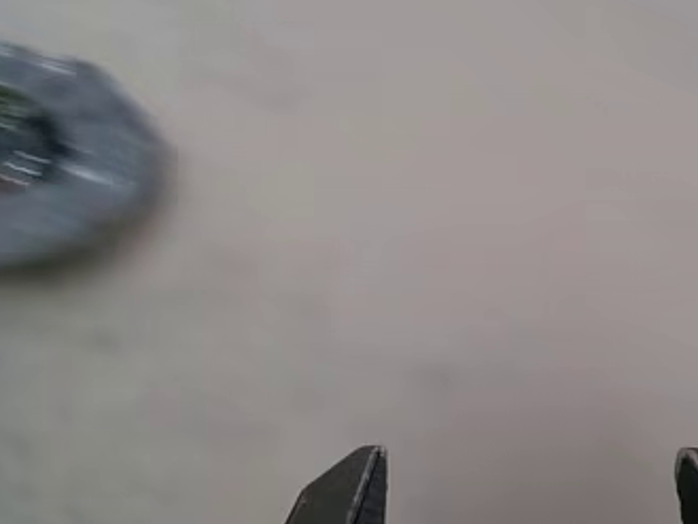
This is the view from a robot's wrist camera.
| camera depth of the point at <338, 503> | 8.4cm |
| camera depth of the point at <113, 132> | 21.8cm |
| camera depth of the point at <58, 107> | 22.1cm |
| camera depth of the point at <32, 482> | 16.9cm |
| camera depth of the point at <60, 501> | 16.6cm |
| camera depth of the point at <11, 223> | 19.3cm |
